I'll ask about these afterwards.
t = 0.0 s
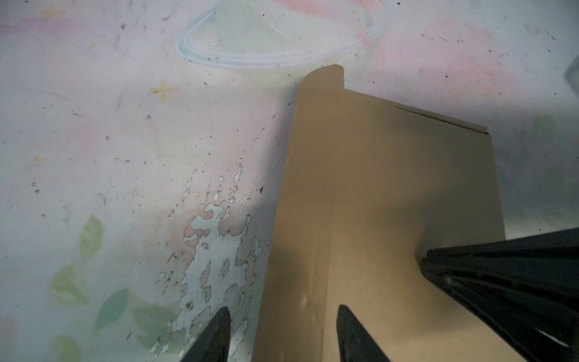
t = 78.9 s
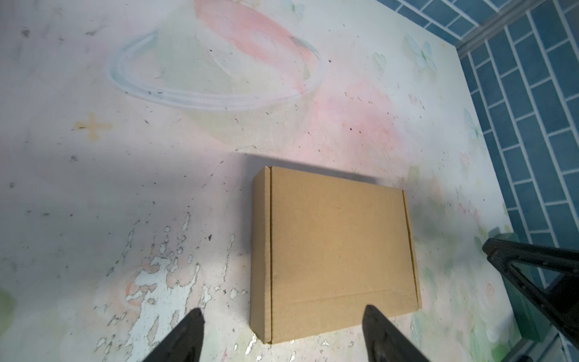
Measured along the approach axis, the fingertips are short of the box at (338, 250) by 10.2 cm.
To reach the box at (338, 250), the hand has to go right.
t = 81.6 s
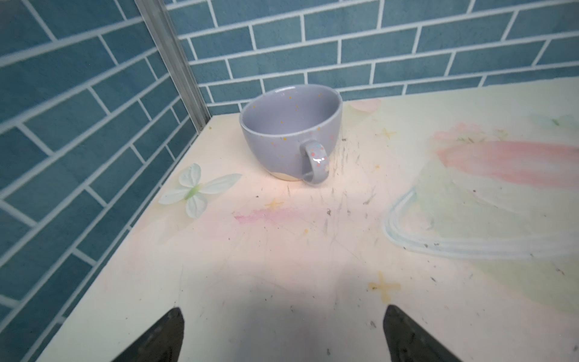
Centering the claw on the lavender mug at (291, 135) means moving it 1.2 cm to the right and 5.1 cm up.
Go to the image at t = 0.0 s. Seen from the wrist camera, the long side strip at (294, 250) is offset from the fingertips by 1.0 cm to the right.
